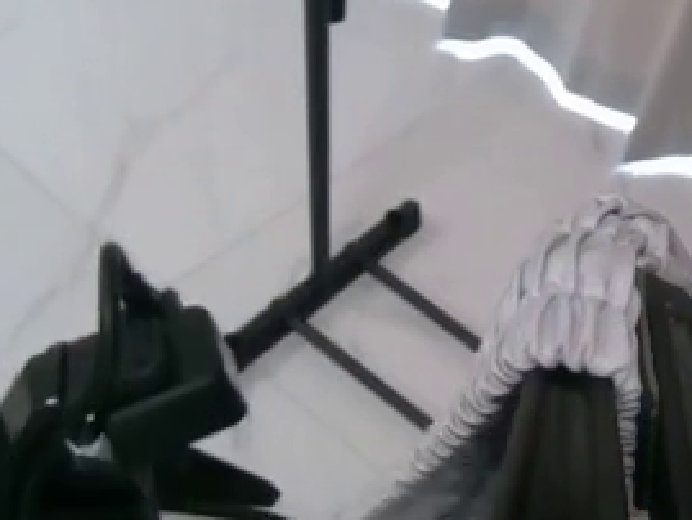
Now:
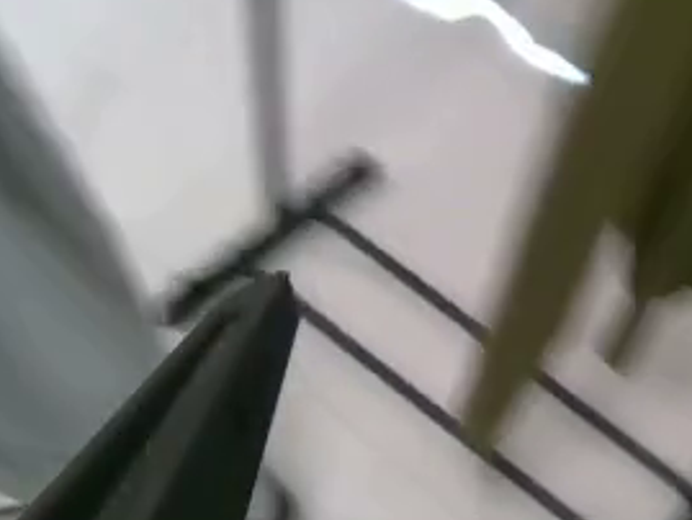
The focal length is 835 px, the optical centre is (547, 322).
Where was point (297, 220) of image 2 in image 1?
[350, 272]
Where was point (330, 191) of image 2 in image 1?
[376, 242]
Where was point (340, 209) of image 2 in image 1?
[386, 260]
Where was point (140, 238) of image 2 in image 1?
[179, 292]
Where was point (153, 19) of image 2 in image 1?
[191, 69]
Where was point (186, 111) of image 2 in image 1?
[225, 162]
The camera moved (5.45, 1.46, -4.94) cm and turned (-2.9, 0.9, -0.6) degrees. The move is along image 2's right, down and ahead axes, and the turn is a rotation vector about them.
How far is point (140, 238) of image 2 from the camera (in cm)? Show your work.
Match in image 1: (179, 292)
Lens distortion: small
Corrected for the turn = (179, 292) rotated by (2.9, -0.9, 0.6) degrees = (163, 245)
Shift in x = 163 - 140 = 23 px
Pixels from centre = 163 - 547 = -384 px
Depth = (focal length * move right - pixels from centre * move ahead) / shift = (835 * 5.45 - (-384) * (-4.94)) / 23 = (4550.75 - 1896.96) / 23 = 2653.79 / 23 = 115.4 cm
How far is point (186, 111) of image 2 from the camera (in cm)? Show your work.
Match in image 1: (225, 162)
Lens distortion: small
Corrected for the turn = (225, 162) rotated by (2.9, -0.9, 0.6) degrees = (208, 113)
Shift in x = 208 - 186 = 22 px
Pixels from centre = 208 - 547 = -339 px
Depth = (focal length * move right - pixels from centre * move ahead) / shift = (835 * 5.45 - (-339) * (-4.94)) / 22 = (4550.75 - 1674.66) / 22 = 2876.09 / 22 = 130.7 cm
